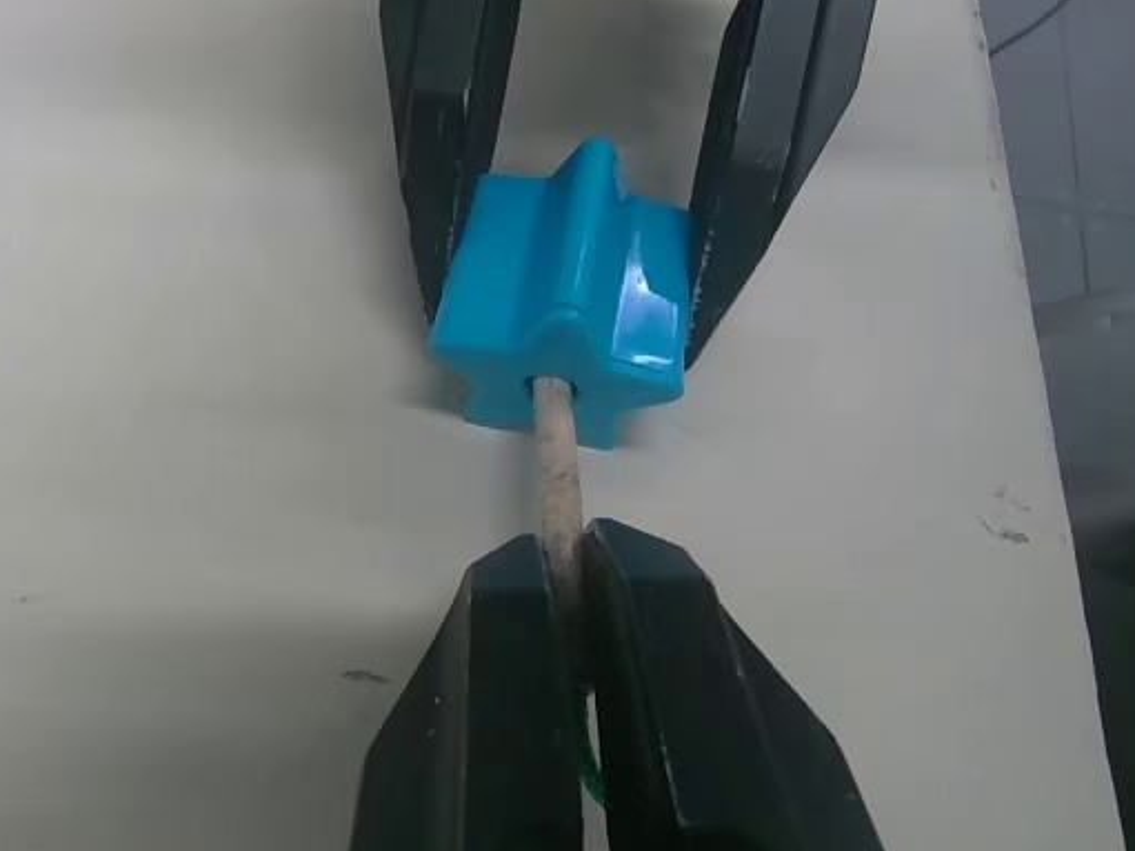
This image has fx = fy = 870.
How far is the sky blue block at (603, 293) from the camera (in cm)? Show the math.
Real size ≈ 3.2 cm
Opposite edges: (454, 263), (687, 311)
Size in the image = √((687 − 454)² + (311 − 263)²) = 238 px
Depth = focal length × real size ÷ size in the image = 870 × 3.2 ÷ 238 = 11.7 cm
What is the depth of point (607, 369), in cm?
11.1
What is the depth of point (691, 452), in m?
0.13
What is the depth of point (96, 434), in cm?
12.3
